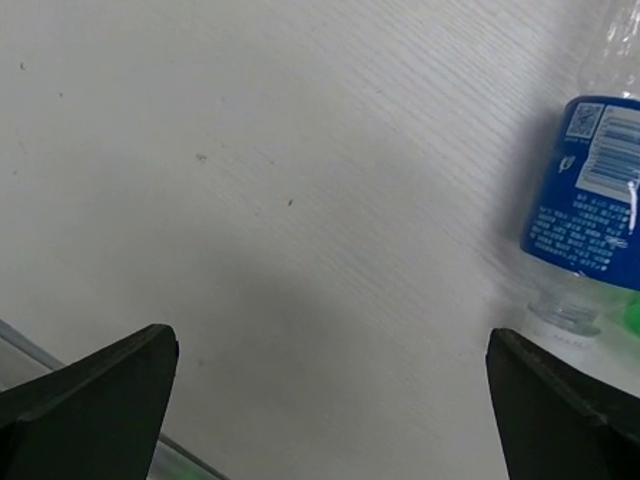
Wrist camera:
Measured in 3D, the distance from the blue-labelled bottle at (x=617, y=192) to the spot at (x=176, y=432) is 244 millimeters.
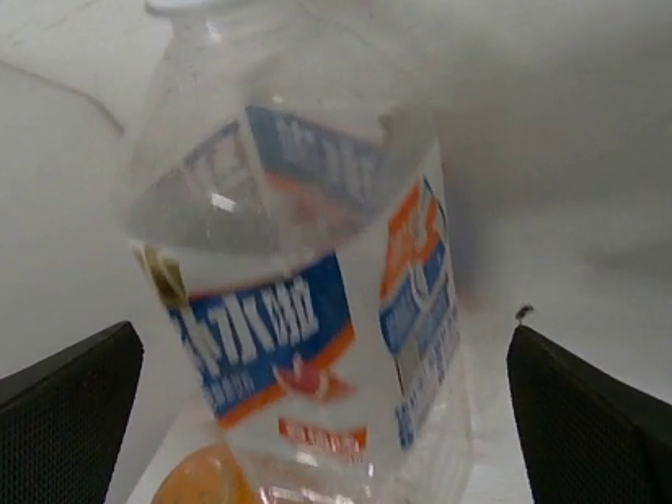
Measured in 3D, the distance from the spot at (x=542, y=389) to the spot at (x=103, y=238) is 136 millimeters.
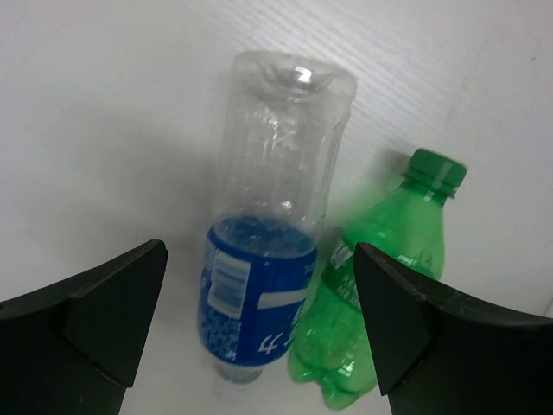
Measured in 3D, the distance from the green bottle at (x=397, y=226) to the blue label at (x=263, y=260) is 74 millimeters.
